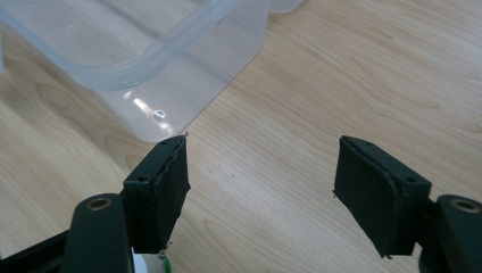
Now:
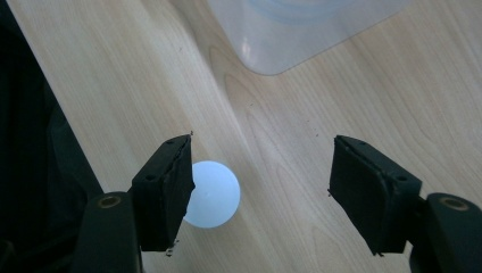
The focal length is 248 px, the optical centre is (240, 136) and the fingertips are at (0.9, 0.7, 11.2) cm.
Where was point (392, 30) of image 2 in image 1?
[262, 65]
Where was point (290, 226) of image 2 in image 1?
out of view
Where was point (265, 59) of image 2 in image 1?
[160, 128]
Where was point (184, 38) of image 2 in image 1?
[78, 139]
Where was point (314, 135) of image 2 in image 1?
[230, 177]
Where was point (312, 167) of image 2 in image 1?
[241, 210]
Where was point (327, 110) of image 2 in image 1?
[234, 149]
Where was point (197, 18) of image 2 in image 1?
[87, 118]
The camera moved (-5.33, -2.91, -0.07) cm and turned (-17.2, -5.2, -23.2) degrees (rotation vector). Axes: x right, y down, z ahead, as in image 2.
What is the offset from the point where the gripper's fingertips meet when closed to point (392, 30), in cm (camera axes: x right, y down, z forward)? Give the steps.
Match in image 1: (262, 65)
Lens distortion: small
Corrected for the turn = (262, 65) rotated by (17.2, 5.2, 23.2) degrees = (336, -3)
Disparity in x = 336 − 392 = -56 px
Pixels from centre = 336 − 240 = 96 px
Depth = (focal length × move right − pixels from centre × move ahead) ÷ disparity = (248 × (-5.33) − 96 × (-0.07)) ÷ (-56) = (-1321.84 − (-6.72)) ÷ (-56) = -1315.12 ÷ (-56) = 23.5 cm
Right of the camera ≈ 14.6 cm
Down from the camera ≈ -10.1 cm
Offset = (right, down, depth) − fingertips = (14.6, -10.1, 23.5) − (0.9, 0.7, 11.2) = (13.7, -10.8, 12.3) cm
Would closing now pinch that exact spot? no
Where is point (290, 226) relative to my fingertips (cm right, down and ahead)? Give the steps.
Match in image 1: out of view, so can't triangulate
Estimated depth ≈ 20.2 cm
Right of the camera = (x − centre x) × depth ÷ focal length = (290 − 240) × 20.2 ÷ 248 = 4.1 cm
Down from the camera = (y − centre y) × depth ÷ focal length = (226 − 136) × 20.2 ÷ 248 = 7.3 cm
Offset = (right, down, depth) − fingertips = (4.1, 7.3, 20.2) − (0.9, 0.7, 11.2) = (3.2, 6.6, 9.0) cm
Would closing now pinch that exact spot? no
